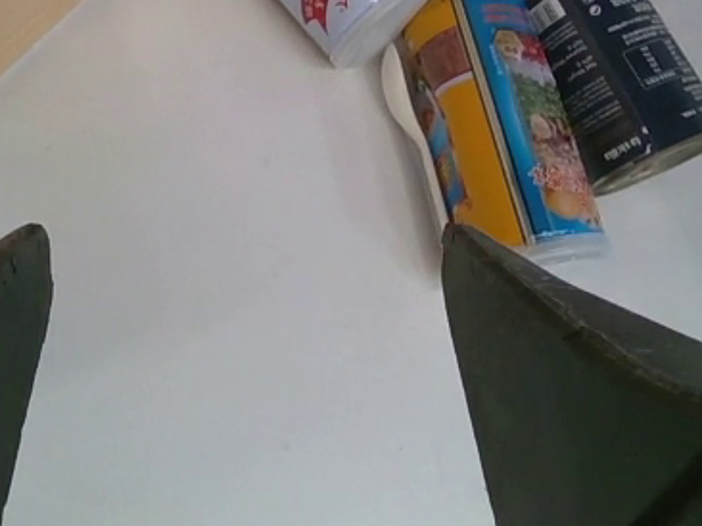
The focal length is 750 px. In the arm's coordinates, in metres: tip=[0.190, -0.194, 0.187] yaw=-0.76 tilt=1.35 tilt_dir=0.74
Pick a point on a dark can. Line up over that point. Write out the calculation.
Dark can: pixel (643, 114)
Going straight down, the gripper lands at: (121, 392)
Error right in the image: about 0.235 m
Error up in the image: about 0.128 m
Image right, in the arm's axes = (cos(yaw), sin(yaw)) = (cos(-0.76), sin(-0.76)) = (0.725, -0.689)
Image up, in the arm's axes = (-sin(yaw), cos(yaw)) = (0.689, 0.725)
Move = error right * image right + error up * image up = 0.235 * (0.725, -0.689) + 0.128 * (0.689, 0.725) = (0.259, -0.069) m
Target = tip + move = (0.190, -0.194) + (0.259, -0.069) = (0.449, -0.263) m
Length of the move = sqrt(0.259^2 + (-0.069)^2) = 0.268 m
Lined up before the move (within 0.02 m)? 0.268 >= 0.02, so no
